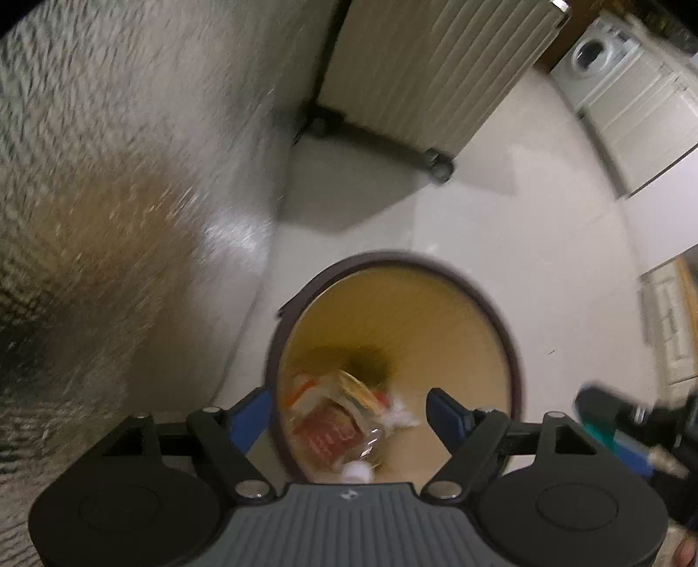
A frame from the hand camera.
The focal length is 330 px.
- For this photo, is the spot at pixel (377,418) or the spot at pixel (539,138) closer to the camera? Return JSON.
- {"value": "spot at pixel (377,418)"}
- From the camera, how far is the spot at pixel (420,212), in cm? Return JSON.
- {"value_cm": 67.6}
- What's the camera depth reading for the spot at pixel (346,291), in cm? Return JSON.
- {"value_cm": 30.8}
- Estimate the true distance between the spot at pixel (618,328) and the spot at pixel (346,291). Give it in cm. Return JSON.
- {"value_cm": 105.3}
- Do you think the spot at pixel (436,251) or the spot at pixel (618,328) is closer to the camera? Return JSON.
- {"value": "spot at pixel (436,251)"}
